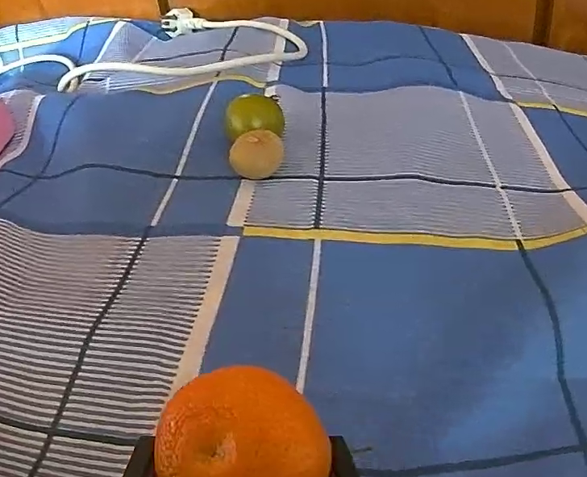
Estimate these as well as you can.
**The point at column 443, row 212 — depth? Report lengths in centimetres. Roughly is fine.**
22 cm

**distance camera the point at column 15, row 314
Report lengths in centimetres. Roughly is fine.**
18 cm

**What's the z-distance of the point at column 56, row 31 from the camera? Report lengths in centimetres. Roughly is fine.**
45 cm

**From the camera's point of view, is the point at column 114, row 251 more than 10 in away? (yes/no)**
no

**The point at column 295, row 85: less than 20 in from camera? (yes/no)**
yes

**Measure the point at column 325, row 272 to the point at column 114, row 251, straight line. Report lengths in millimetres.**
94 mm

